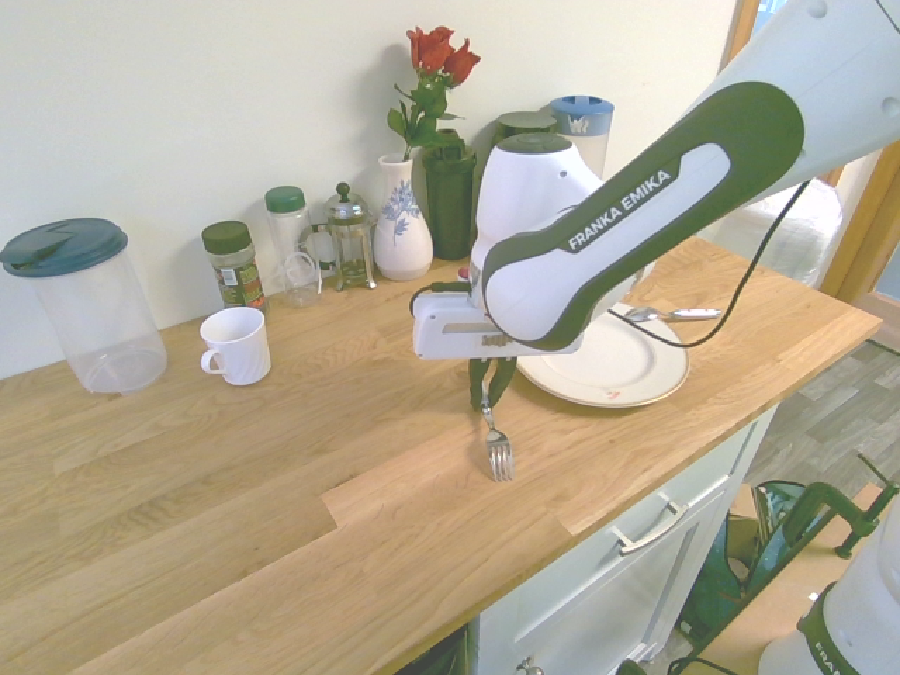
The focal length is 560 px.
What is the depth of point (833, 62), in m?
0.291
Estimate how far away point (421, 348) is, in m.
0.623
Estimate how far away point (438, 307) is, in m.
0.591
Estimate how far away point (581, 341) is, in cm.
64.4
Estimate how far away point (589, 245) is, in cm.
38.0
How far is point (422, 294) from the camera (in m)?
0.594
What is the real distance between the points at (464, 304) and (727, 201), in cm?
31.2
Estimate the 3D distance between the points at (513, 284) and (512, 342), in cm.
21.9
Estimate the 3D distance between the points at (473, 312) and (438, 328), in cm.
4.2
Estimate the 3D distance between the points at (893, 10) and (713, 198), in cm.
11.6
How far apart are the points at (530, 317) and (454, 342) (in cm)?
20.9
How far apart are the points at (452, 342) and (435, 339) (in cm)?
2.0
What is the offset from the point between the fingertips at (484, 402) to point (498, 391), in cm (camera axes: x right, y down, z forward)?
1.6, -1.7, -2.7
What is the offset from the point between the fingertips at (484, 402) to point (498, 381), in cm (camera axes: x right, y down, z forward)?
1.5, -3.1, -3.9
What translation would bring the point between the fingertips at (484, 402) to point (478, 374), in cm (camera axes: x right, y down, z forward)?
-1.0, -4.0, -5.1
